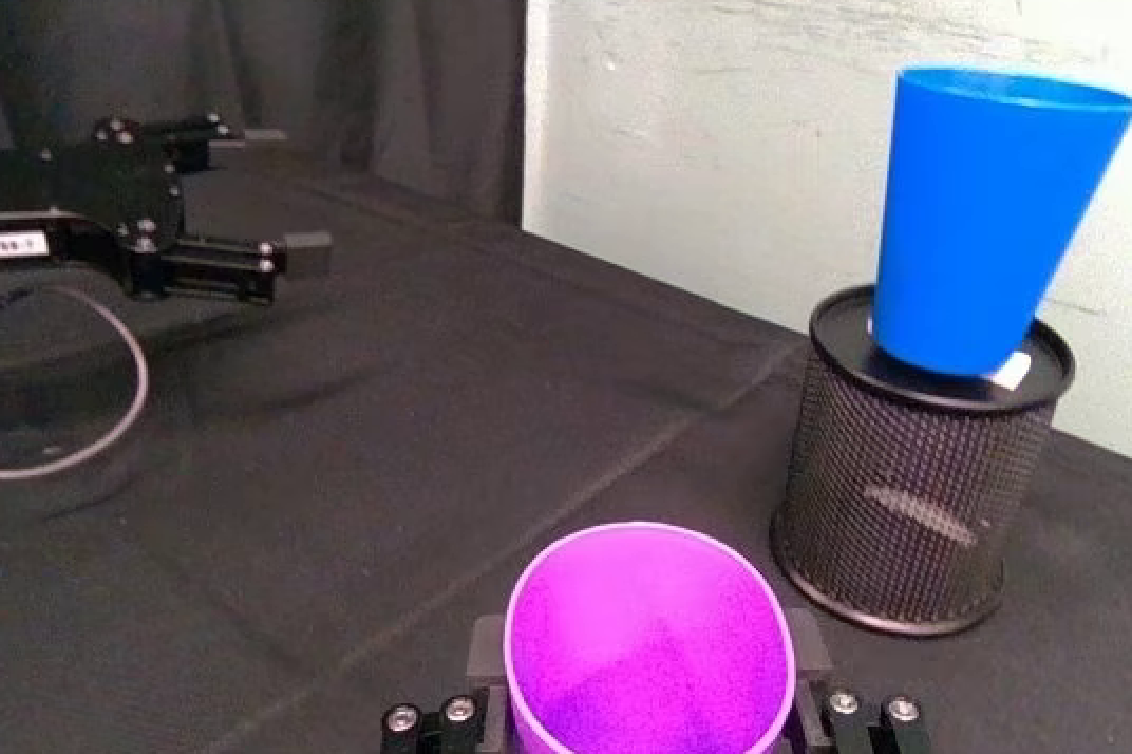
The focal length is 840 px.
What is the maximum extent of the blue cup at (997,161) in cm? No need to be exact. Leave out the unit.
9
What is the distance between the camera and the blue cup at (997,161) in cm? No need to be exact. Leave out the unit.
21
